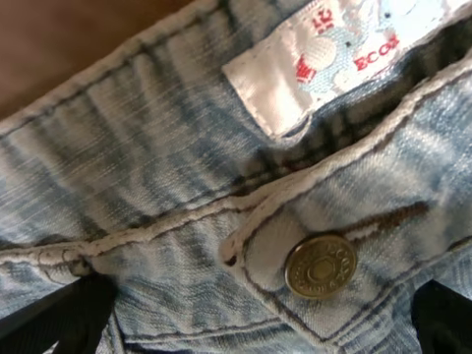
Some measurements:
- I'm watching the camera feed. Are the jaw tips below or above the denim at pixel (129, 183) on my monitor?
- below
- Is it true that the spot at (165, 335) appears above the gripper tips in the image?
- no
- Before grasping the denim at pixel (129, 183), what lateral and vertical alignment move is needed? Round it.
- 3 centimeters left, then 4 centimeters up
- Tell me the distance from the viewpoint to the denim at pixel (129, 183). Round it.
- 8 centimeters
